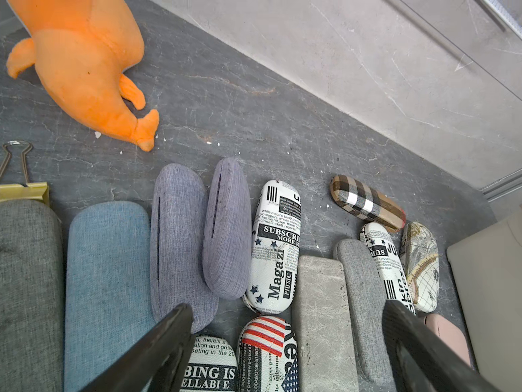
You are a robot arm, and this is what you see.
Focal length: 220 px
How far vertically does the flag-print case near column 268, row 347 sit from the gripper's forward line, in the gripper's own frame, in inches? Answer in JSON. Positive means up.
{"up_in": -5.1}
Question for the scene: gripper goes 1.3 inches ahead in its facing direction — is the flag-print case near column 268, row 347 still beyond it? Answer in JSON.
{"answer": true}
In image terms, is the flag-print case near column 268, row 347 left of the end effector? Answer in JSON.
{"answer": true}
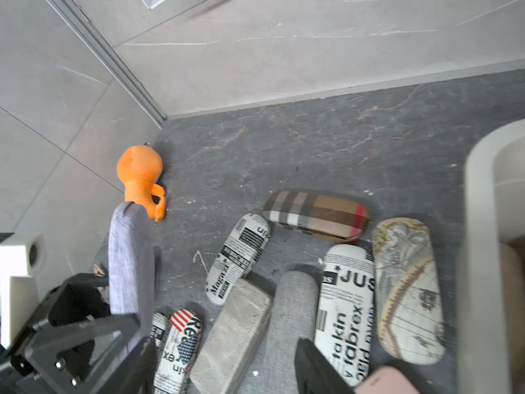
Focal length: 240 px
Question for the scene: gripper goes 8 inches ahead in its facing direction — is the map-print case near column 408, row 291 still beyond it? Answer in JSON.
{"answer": false}
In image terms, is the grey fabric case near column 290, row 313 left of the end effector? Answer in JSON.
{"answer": false}
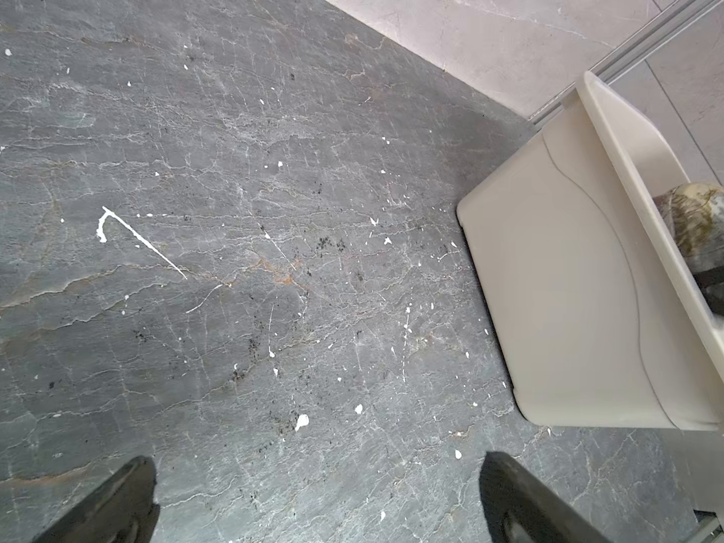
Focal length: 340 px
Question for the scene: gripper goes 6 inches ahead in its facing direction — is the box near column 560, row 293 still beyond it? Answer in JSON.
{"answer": true}
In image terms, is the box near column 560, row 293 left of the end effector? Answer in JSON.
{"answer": false}
